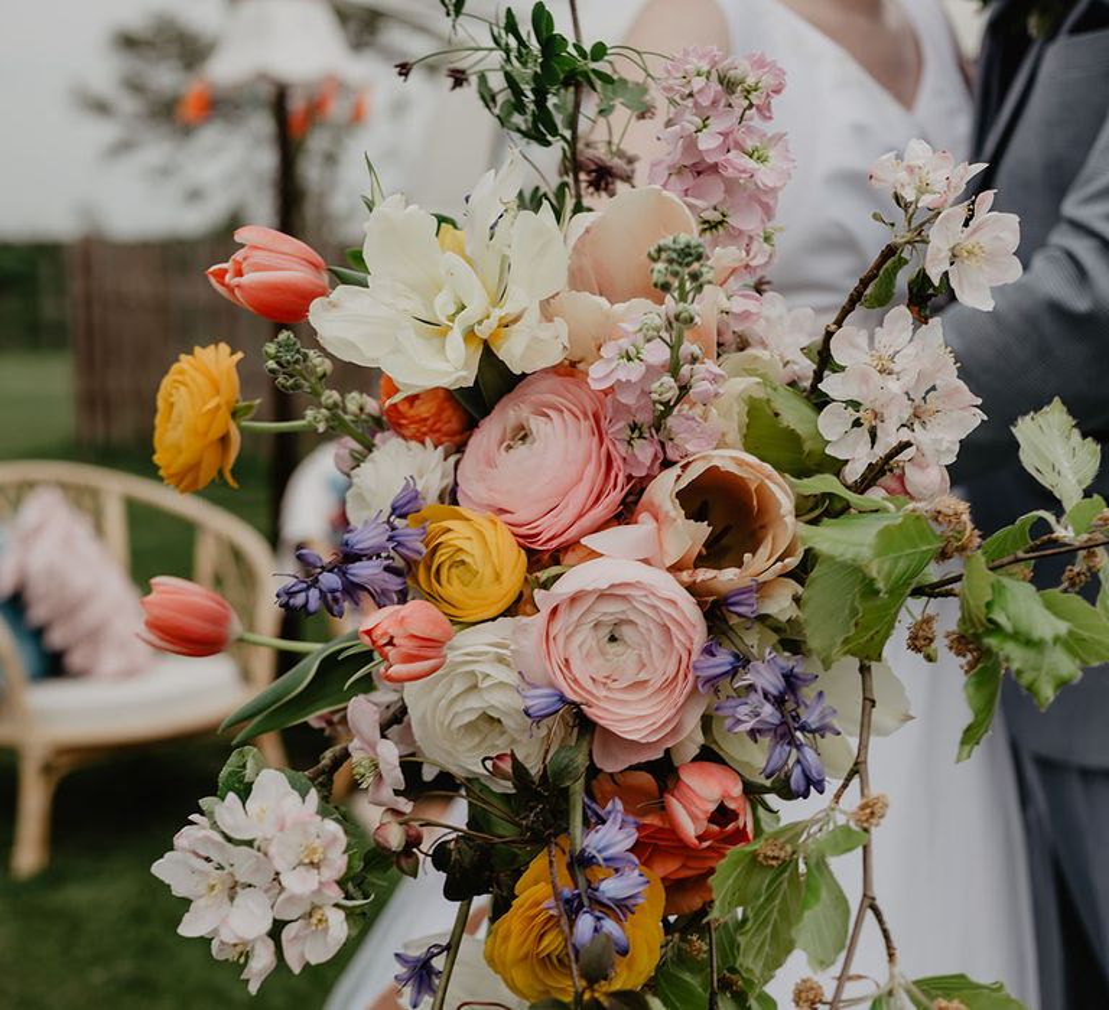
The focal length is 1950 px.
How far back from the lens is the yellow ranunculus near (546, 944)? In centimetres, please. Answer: About 76.9cm.
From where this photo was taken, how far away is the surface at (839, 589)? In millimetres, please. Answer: It's roughly 764mm from the lens.
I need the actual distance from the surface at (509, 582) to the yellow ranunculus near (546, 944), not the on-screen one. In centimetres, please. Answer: Close to 14.5cm.
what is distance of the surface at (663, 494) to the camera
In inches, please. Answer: That's 31.2in.
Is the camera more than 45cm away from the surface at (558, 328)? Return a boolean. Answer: true
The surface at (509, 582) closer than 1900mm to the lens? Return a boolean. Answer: true
